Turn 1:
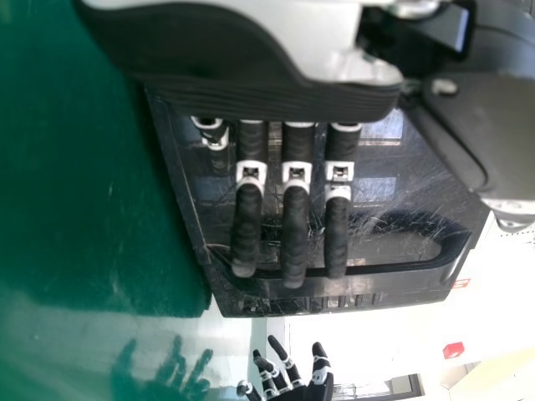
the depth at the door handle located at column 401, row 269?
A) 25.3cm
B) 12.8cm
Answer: A) 25.3cm
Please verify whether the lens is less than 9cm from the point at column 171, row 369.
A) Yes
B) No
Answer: B) No
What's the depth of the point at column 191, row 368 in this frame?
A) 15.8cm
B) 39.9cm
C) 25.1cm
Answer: C) 25.1cm
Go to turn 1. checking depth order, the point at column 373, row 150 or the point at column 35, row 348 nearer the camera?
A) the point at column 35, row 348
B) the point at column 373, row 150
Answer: A) the point at column 35, row 348
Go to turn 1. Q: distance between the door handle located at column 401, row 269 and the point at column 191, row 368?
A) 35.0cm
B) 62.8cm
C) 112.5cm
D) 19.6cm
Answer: D) 19.6cm
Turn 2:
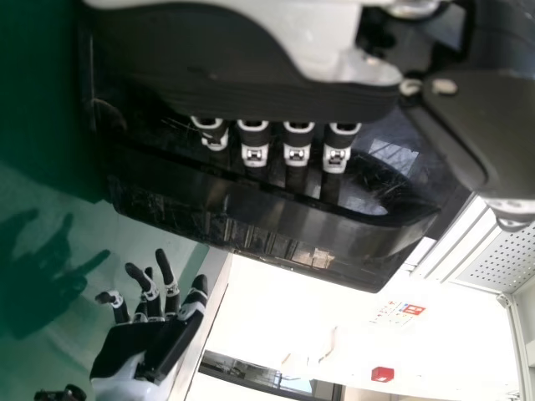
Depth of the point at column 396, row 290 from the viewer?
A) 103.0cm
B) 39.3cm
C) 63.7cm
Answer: A) 103.0cm
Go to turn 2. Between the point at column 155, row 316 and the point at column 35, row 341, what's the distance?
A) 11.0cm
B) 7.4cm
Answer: A) 11.0cm
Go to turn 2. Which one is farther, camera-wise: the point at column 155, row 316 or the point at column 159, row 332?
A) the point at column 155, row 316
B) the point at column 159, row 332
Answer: A) the point at column 155, row 316
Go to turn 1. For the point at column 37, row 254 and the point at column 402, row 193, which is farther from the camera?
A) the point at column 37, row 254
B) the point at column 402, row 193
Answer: B) the point at column 402, row 193
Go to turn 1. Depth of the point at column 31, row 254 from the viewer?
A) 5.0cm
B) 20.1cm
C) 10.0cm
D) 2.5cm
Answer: C) 10.0cm
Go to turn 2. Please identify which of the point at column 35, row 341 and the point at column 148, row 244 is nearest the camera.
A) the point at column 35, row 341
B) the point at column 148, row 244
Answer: A) the point at column 35, row 341
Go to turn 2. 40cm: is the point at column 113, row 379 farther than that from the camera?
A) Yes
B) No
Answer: B) No
